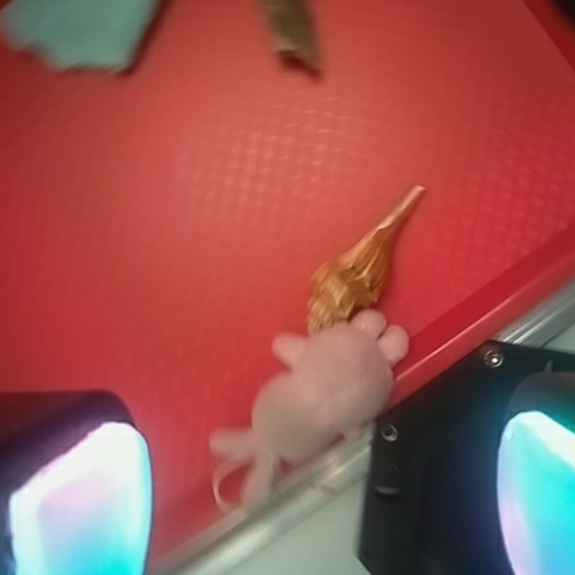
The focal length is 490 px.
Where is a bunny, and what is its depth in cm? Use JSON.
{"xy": [338, 385], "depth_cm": 20.7}
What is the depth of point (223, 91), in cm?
24.6
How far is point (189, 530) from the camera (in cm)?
23.7
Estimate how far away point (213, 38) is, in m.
0.247
